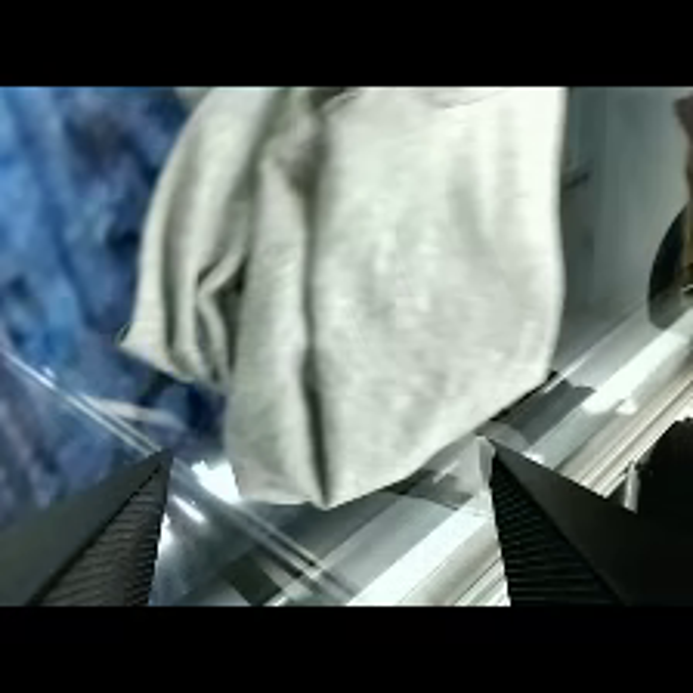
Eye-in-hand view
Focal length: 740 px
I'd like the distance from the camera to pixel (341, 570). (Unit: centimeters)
Close to 45.5 centimeters.
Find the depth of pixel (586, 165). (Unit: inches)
19.9 inches, roughly.
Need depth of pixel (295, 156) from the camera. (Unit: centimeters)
Approximately 30.3 centimeters.
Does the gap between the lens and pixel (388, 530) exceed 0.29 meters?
Yes
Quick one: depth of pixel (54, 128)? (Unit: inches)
10.0 inches, roughly.
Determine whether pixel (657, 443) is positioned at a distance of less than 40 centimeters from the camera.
No
